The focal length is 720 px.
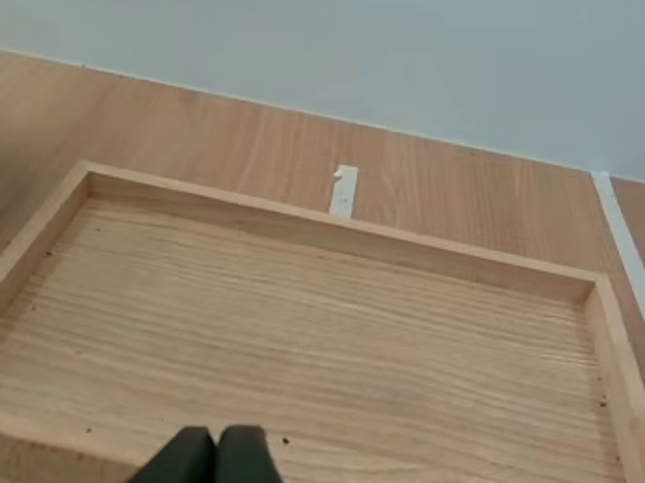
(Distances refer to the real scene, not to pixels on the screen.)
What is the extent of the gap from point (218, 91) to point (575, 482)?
1.081 feet

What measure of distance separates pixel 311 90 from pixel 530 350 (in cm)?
23.5

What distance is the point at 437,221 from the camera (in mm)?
402

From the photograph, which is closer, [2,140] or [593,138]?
[2,140]

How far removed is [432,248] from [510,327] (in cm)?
5.1

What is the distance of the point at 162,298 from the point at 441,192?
19.4cm

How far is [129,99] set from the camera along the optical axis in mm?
456

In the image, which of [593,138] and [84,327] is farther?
[593,138]

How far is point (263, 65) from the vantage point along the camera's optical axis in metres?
0.466

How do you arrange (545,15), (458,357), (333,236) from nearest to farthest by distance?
(458,357) → (333,236) → (545,15)

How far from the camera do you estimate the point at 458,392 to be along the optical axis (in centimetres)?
28.7

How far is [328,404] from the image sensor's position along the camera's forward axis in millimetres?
270

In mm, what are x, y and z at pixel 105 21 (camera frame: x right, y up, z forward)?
(-139, 141, 460)

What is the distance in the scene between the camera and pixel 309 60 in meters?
0.460

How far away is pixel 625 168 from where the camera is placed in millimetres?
477

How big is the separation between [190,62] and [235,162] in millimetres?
96

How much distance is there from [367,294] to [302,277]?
0.099ft

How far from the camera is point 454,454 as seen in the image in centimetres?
26.2

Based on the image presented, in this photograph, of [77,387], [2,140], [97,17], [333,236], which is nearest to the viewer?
[77,387]

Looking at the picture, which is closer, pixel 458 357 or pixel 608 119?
pixel 458 357

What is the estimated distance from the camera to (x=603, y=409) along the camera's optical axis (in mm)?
293

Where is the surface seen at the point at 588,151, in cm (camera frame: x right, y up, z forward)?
(17.2, 5.8, 47.3)

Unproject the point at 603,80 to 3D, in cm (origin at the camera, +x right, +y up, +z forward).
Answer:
(17.1, 9.8, 44.5)
